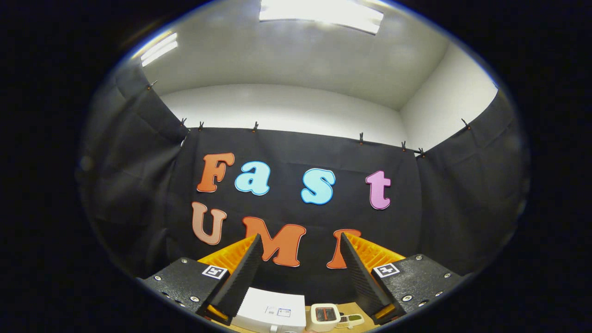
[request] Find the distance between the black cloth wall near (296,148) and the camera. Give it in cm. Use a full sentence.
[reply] Along the camera's viewing axis, the black cloth wall near (296,148) is 95 cm out.
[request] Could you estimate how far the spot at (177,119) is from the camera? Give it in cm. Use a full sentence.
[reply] The distance from the camera to the spot at (177,119) is 85 cm.
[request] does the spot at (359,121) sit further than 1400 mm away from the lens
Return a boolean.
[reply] True
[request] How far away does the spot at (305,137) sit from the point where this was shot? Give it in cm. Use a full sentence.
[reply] Seen from the camera, the spot at (305,137) lies at a depth of 99 cm.
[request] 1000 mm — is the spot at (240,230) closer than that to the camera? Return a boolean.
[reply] True
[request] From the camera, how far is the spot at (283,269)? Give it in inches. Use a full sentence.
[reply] Looking through the camera, the spot at (283,269) is about 25 in away.
